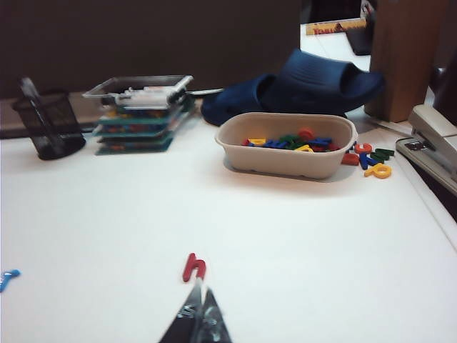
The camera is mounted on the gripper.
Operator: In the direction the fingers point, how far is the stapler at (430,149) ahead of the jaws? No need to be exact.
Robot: Estimated 33 centimeters.
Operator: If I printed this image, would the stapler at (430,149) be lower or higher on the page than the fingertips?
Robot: In the image, the stapler at (430,149) appears higher than the fingertips.
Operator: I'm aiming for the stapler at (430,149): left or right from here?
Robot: Right.
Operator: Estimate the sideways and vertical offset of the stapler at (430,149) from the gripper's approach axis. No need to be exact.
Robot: It's 27 centimeters to the right and 12 centimeters down.
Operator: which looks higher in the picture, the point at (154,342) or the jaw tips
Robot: The jaw tips are higher in the picture.
